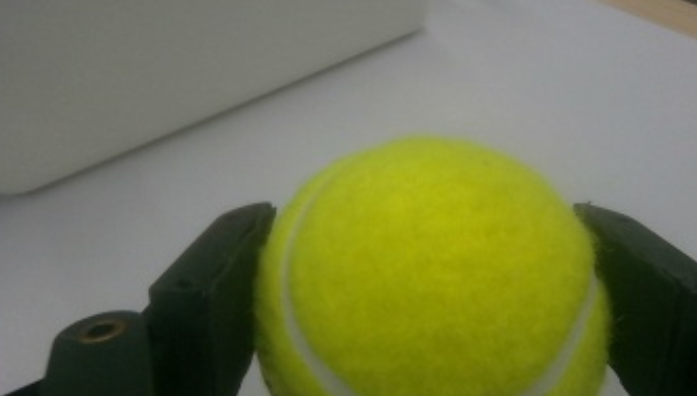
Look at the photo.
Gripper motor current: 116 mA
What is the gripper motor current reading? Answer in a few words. 116 mA
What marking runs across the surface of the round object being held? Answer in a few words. Curved white lines
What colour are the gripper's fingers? The gripper's fingers are black.
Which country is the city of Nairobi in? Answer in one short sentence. Nairobi is in Kenya.
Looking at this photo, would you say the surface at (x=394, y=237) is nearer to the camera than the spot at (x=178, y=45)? yep
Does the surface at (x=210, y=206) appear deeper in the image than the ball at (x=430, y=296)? yep
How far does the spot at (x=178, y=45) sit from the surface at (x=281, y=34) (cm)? 5.2cm
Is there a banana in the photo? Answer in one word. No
